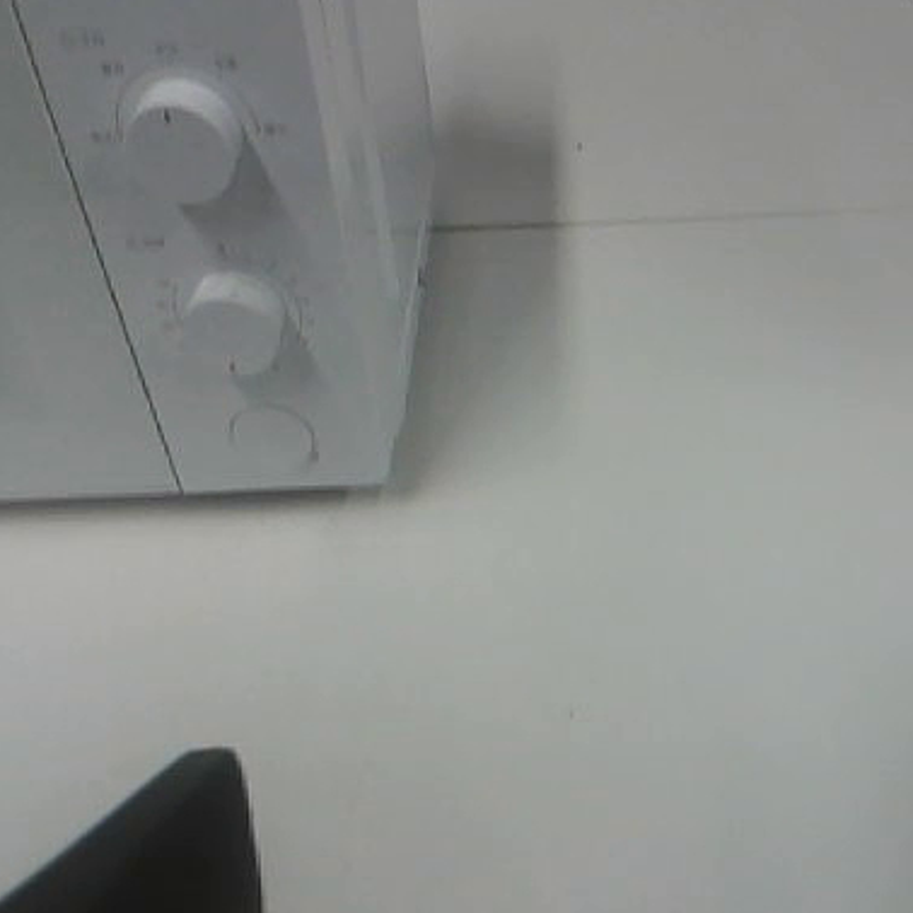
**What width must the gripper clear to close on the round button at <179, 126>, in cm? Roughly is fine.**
About 4 cm

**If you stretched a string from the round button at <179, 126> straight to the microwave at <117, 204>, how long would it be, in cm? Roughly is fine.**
About 5 cm

